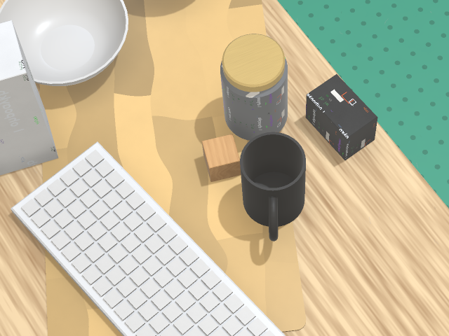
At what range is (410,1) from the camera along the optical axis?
2284 mm

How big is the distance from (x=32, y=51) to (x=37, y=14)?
0.050 meters

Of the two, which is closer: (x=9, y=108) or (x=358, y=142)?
(x=9, y=108)

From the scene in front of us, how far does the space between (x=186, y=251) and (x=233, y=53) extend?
9.02 inches

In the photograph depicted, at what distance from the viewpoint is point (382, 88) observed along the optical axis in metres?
2.197

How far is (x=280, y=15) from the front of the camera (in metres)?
1.479

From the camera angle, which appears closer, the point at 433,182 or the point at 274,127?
the point at 274,127

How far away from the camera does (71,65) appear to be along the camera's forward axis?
145.2cm

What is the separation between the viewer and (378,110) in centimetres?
217.5

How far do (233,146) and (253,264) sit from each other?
0.458 feet

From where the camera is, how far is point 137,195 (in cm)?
135.1

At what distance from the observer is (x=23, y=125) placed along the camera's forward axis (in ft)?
4.301

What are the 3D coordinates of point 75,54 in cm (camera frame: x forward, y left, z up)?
(145.9, 18.6, 14.2)

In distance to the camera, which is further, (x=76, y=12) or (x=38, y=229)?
(x=76, y=12)

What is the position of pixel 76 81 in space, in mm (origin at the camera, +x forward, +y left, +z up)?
(1389, 176, 103)

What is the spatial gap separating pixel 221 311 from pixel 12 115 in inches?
12.41

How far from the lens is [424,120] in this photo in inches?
85.12
